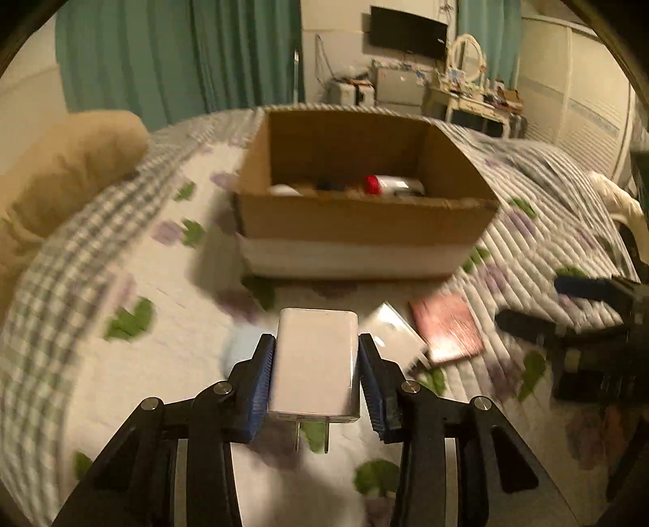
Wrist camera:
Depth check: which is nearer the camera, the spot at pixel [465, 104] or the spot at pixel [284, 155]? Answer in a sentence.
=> Looking at the spot at pixel [465, 104] and the spot at pixel [284, 155], what sits nearer the lens is the spot at pixel [284, 155].
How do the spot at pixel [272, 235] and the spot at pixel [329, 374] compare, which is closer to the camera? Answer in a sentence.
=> In the depth comparison of the spot at pixel [272, 235] and the spot at pixel [329, 374], the closer one is the spot at pixel [329, 374].
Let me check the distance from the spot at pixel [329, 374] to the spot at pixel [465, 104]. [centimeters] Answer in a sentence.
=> From the spot at pixel [329, 374] to the spot at pixel [465, 104] it is 233.7 centimetres.
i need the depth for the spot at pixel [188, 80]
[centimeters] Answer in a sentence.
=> In this image, the depth of the spot at pixel [188, 80] is roughly 134.4 centimetres.
